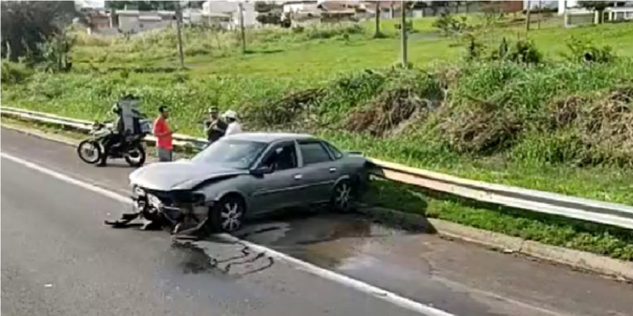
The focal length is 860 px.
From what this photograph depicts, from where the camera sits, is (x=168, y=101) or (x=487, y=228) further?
(x=168, y=101)

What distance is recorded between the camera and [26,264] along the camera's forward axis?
32.1 ft

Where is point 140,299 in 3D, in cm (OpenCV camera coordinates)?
(-170, 136, 833)

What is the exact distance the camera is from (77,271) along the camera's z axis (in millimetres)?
9469

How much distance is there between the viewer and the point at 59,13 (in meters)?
55.8

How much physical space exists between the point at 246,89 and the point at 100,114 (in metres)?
6.94

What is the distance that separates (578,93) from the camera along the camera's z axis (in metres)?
16.4

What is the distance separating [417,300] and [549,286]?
4.79 feet

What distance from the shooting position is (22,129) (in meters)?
29.5

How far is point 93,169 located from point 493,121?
8.55 meters

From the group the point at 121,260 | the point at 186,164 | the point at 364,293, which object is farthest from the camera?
the point at 186,164

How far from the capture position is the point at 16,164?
19953mm

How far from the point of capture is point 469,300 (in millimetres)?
8141

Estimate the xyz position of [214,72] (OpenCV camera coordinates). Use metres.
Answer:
(-4.38, -3.70, 37.12)

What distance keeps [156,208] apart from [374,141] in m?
7.49

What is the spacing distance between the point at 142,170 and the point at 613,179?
7221 mm

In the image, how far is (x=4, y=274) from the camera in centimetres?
936

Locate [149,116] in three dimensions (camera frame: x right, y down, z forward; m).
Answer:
(-5.13, -1.29, 26.55)

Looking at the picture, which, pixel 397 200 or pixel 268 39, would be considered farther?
pixel 268 39

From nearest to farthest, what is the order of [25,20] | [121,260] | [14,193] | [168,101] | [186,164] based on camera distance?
[121,260], [186,164], [14,193], [168,101], [25,20]

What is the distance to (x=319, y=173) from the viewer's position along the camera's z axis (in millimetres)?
12930

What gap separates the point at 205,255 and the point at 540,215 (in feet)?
13.8

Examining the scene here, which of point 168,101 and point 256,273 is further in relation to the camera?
point 168,101
